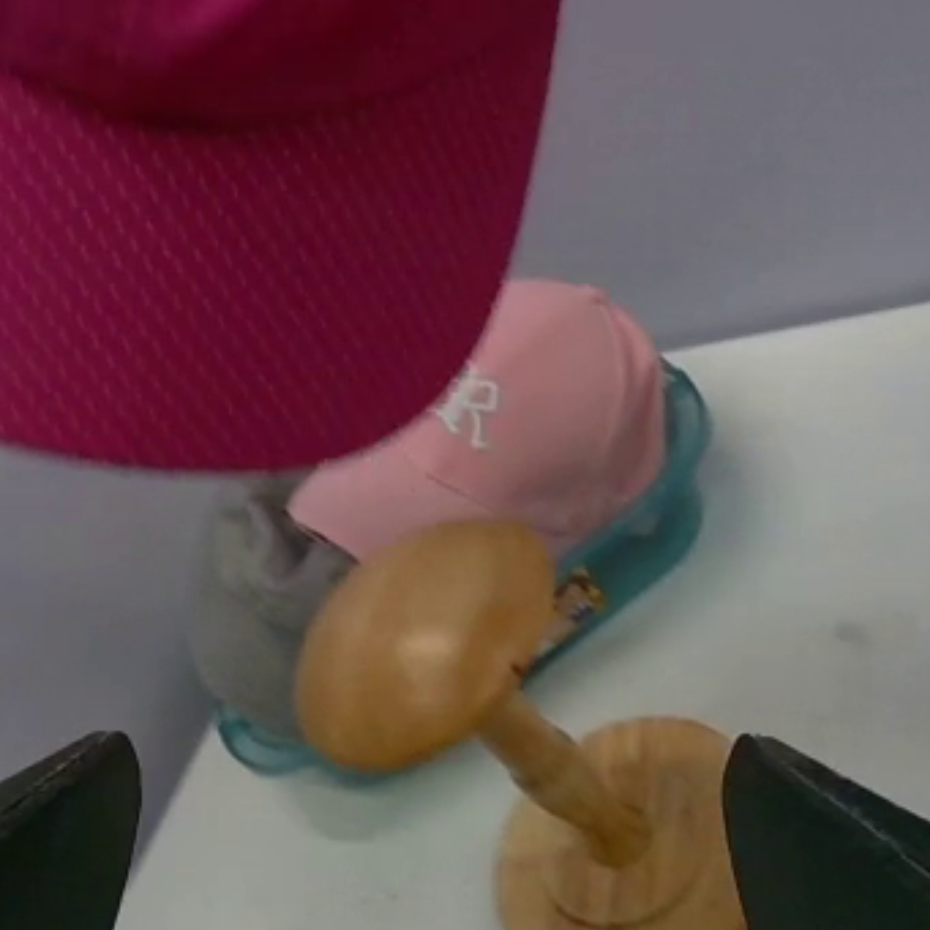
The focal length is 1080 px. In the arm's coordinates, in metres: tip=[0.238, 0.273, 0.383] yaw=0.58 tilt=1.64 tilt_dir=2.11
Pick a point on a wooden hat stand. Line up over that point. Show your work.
Wooden hat stand: at (615, 876)
Going straight down, the gripper lands: below the image
Offset right in the image ≈ -0.129 m
Offset up in the image ≈ 0.190 m
Image right, in the arm's axes = (cos(yaw), sin(yaw)) = (cos(0.58), sin(0.58)) = (0.836, 0.548)
Image up, in the arm's axes = (-sin(yaw), cos(yaw)) = (-0.548, 0.836)
Move = offset right * image right + offset up * image up = -0.129 * (0.836, 0.548) + 0.190 * (-0.548, 0.836) = (-0.212, 0.088) m
Goal = tip + move = (0.238, 0.273) + (-0.212, 0.088) = (0.026, 0.361) m
Length of the move = sqrt((-0.212)^2 + 0.088^2) = 0.230 m
Already lined up (within 0.02 m)? 0.230 >= 0.02, so no
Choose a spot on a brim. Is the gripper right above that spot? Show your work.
Brim: at (50, 276)
Going straight down, the gripper lands: below the image
Offset right in the image ≈ -0.047 m
Offset up in the image ≈ 0.099 m
Image right, in the arm's axes = (cos(yaw), sin(yaw)) = (cos(0.58), sin(0.58)) = (0.836, 0.548)
Image up, in the arm's axes = (-sin(yaw), cos(yaw)) = (-0.548, 0.836)
Move = offset right * image right + offset up * image up = -0.047 * (0.836, 0.548) + 0.099 * (-0.548, 0.836) = (-0.094, 0.057) m
Goal = tip + move = (0.238, 0.273) + (-0.094, 0.057) = (0.144, 0.330) m
Length of the move = sqrt((-0.094)^2 + 0.057^2) = 0.110 m
Lined up (within 0.02 m)? 0.110 >= 0.02, so no
